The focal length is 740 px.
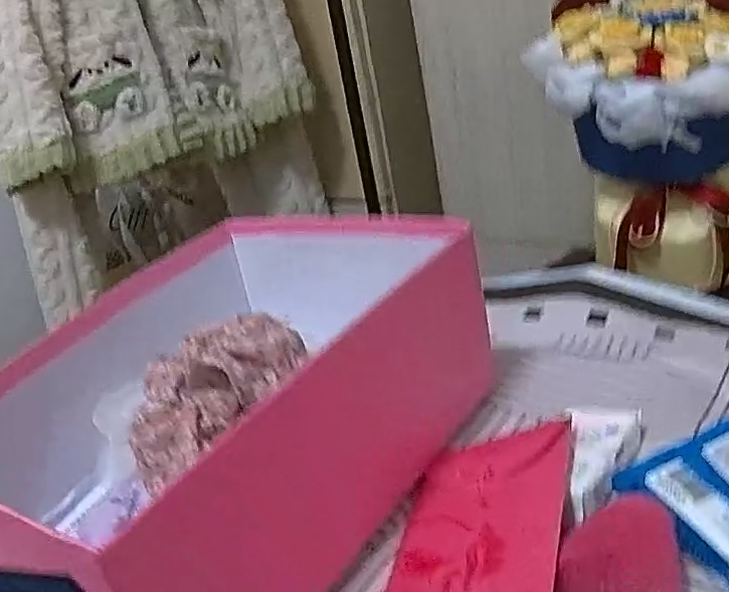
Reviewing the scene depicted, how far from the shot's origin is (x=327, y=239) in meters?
0.500

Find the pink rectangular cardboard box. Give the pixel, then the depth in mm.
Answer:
(293, 464), 312 mm

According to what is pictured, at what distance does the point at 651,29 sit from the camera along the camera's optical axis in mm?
728

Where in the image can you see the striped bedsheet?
[655, 404]

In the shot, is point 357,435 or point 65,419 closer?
point 357,435

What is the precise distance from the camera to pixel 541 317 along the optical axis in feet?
1.868

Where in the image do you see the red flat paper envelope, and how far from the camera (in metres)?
(464, 575), 0.310 metres

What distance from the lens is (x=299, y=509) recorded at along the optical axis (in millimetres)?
317

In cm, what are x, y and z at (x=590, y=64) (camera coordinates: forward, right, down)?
(74.6, 22.9, -25.3)

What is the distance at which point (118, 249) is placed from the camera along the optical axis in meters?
1.687

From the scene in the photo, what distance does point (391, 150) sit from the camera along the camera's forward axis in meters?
1.384

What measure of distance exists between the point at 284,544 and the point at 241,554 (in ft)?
0.090

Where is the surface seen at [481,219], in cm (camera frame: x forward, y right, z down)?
(119.0, 18.3, -12.5)

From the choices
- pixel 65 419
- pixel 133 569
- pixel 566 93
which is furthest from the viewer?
pixel 566 93

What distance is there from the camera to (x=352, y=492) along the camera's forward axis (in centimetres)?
35.0

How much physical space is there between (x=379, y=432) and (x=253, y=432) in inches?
3.56

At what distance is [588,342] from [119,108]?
2.843ft

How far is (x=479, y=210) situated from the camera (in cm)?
118.4

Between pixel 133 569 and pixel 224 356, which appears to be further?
pixel 224 356

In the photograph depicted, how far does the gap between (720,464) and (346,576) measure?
0.633ft

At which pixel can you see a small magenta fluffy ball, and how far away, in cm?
[619,555], 28.5 cm
